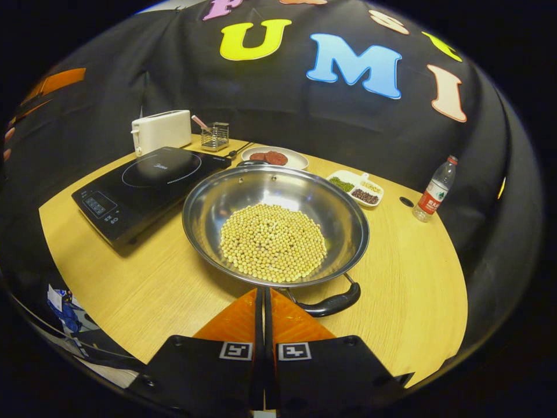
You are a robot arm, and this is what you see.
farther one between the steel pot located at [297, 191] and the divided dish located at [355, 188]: divided dish
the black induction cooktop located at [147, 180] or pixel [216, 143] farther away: pixel [216, 143]
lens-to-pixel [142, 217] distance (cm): 23
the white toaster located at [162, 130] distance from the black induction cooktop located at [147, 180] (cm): 30
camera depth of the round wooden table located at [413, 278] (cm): 26
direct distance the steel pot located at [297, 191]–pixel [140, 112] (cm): 106
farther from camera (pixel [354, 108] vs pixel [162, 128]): pixel [354, 108]
